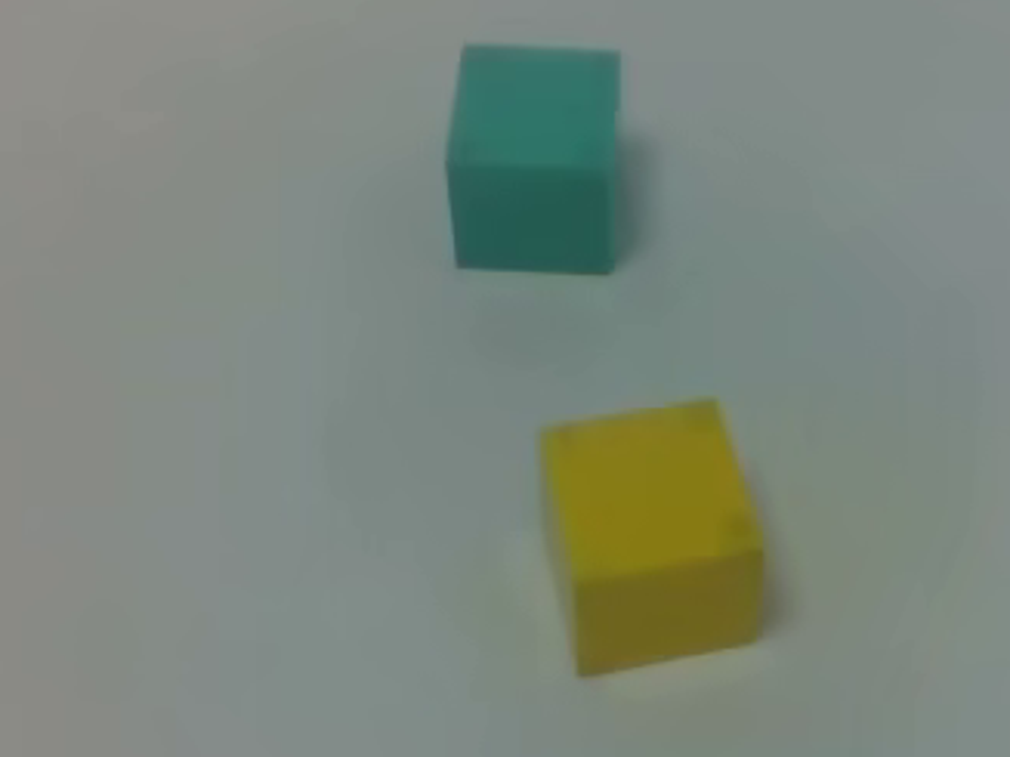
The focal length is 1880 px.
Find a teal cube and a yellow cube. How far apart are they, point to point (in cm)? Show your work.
Teal cube: pixel (535, 156), depth ≈ 47.1 cm
Yellow cube: pixel (653, 536), depth ≈ 39.6 cm
Difference in the image plane ≈ 9.6 cm
Depth difference = 47.1 - 39.6 = 7.5 cm
Total distance = √(difference in the image plane² + depth difference²) = √(9.6² + 7.5²) = 12.2 cm
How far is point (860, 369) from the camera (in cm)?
47.8
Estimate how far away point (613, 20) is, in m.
0.57
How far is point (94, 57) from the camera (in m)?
0.55
